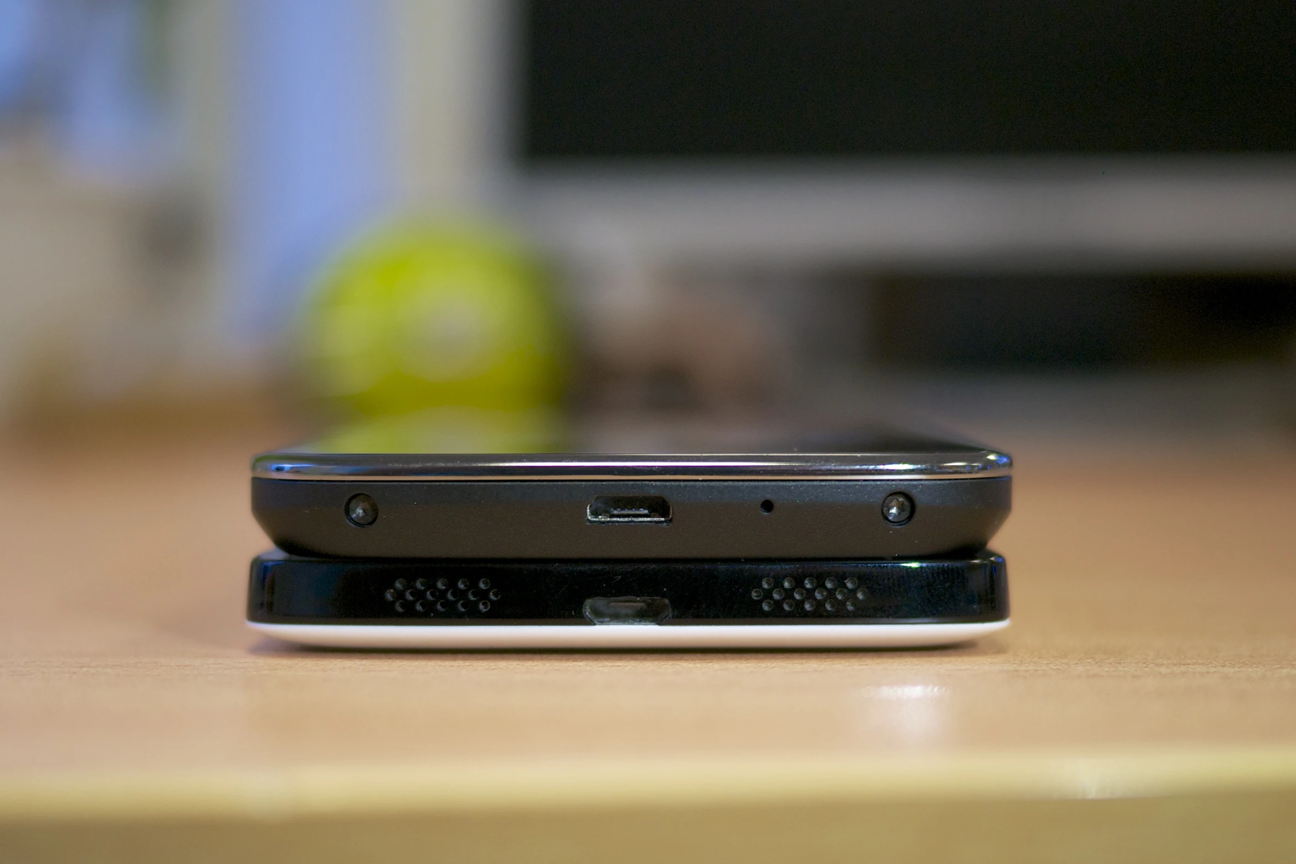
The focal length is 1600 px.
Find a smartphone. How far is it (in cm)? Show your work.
Location: (626, 601)
Edges: (248, 601), (1005, 601)
Size in the image = 1005 - 248 = 757 px
Actual size ≈ 7.0 cm
Depth = focal length × actual size / size in the image = 1600 × 7.0 / 757 = 14.8 cm
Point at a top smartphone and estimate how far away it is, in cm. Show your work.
Location: (640, 504)
Edges: (257, 509), (1009, 499)
Size in the image = √((1009 - 257)² + (509 - 499)²) = 752 px
Actual size ≈ 6.9 cm
Depth = focal length × actual size / size in the image = 1600 × 6.9 / 752 = 14.7 cm
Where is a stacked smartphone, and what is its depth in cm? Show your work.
Location: (632, 547)
Edges: (253, 562), (999, 557)
Size in the image = √((999 - 253)² + (562 - 557)²) = 746 px
Actual size ≈ 6.9 cm
Depth = focal length × actual size / size in the image = 1600 × 6.9 / 746 = 14.8 cm
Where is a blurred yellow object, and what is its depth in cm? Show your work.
Location: (436, 342)
Edges: (304, 314), (565, 368)
Size in the image = √((565 - 304)² + (368 - 314)²) = 267 px
Actual size ≈ 5.7 cm
Depth = focal length × actual size / size in the image = 1600 × 5.7 / 267 = 34.2 cm
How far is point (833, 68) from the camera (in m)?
0.408
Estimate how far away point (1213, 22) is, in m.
0.382
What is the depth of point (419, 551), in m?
0.149
